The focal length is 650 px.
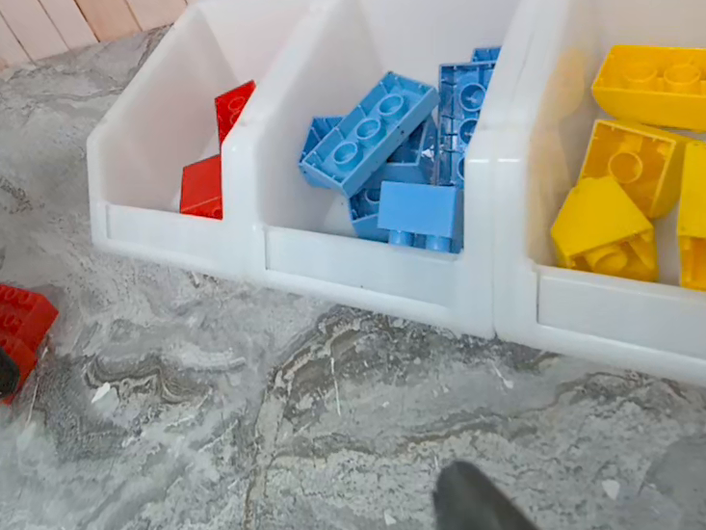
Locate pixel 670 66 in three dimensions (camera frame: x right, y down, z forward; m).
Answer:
(0.141, -0.090, 0.339)

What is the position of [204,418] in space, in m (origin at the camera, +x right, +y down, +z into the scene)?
(-0.076, 0.070, 0.330)

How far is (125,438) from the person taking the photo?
0.336 meters

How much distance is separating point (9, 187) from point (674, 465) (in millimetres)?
495

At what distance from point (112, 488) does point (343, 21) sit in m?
0.266

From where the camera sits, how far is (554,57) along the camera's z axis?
0.286 meters

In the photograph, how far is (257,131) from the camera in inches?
12.51

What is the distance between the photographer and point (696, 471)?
0.268m

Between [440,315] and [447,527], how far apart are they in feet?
0.611

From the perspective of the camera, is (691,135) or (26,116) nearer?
(691,135)

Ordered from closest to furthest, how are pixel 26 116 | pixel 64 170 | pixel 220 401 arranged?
pixel 220 401, pixel 64 170, pixel 26 116

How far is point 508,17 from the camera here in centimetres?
36.5

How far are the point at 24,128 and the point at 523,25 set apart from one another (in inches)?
19.38

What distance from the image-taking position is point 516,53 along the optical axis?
293 millimetres

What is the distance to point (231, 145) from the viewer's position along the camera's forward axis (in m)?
0.319

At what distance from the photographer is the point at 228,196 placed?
32.7 centimetres

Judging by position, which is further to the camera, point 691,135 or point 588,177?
point 691,135

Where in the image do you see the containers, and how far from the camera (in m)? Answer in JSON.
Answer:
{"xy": [393, 278], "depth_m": 0.296}
